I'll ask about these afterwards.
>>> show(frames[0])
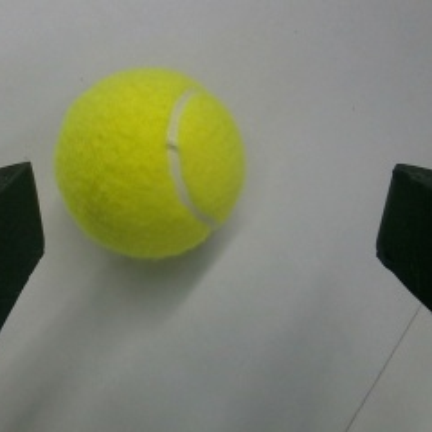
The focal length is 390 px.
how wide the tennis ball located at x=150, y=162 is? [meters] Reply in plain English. Approximately 0.060 m.
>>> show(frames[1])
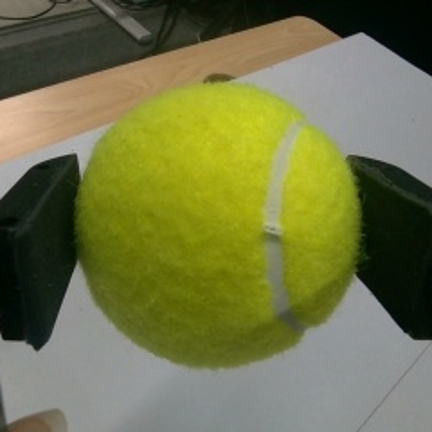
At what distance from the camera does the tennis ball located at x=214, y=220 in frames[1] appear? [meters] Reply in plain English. It's roughly 0.077 m from the lens.
